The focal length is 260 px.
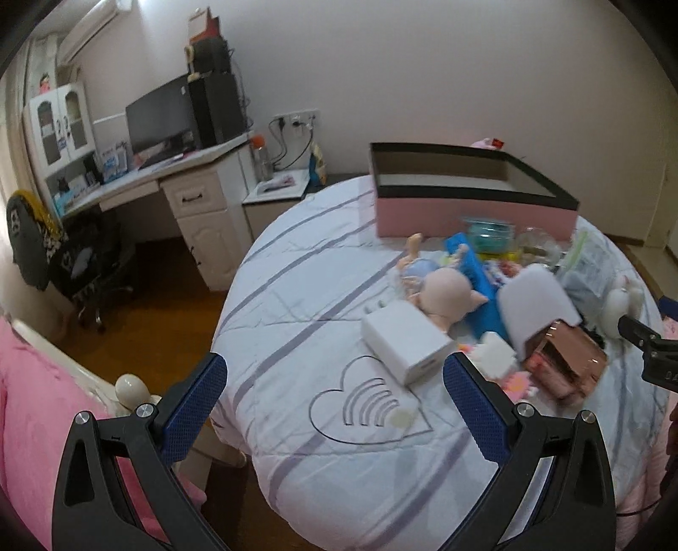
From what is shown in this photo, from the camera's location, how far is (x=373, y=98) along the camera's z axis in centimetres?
111.1

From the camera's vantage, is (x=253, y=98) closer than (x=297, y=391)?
No

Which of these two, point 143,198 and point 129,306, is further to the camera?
point 143,198

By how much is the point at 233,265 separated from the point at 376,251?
1105 millimetres

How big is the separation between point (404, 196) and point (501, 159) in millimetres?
329

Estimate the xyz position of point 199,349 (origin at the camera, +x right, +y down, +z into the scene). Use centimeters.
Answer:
(-62.0, 33.1, 108.0)

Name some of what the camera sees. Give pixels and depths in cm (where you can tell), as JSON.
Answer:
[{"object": "rose-gold bottle", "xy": [564, 360]}, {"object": "blue comb", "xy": [475, 276], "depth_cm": 18.3}, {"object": "black chair", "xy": [64, 259]}, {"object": "monitor", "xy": [157, 119], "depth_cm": 103.3}, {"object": "white charger block", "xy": [405, 343], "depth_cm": 15.0}, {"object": "round table", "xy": [297, 297], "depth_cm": 21.5}]

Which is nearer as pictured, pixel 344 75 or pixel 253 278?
pixel 253 278

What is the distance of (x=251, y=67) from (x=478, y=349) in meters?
1.560

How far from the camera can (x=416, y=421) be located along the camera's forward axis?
0.417ft

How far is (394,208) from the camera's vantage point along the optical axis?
0.257 metres

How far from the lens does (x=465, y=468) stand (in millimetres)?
99

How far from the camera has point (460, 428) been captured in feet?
0.388

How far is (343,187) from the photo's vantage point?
1.317 ft

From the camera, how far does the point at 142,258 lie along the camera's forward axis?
5.890 ft

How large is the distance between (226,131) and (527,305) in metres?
1.303

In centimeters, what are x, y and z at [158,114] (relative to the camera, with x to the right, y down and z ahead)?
(-99.3, -93.8, 101.7)

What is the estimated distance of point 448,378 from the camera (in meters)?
0.101
